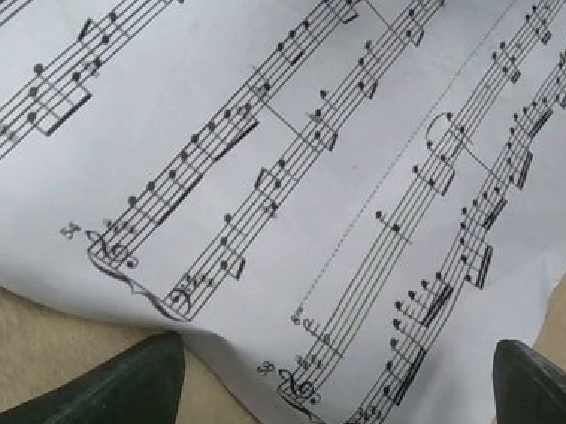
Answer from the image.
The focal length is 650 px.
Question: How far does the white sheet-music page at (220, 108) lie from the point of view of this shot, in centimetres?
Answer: 16.7 centimetres

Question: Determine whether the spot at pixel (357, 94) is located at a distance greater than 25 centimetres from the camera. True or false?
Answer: False

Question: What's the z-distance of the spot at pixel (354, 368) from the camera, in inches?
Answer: 6.8 inches

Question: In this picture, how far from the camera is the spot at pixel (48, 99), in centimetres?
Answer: 15.3 centimetres

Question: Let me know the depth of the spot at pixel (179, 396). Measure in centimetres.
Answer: 15.1 centimetres

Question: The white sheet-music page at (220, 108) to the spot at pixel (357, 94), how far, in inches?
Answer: 1.6 inches

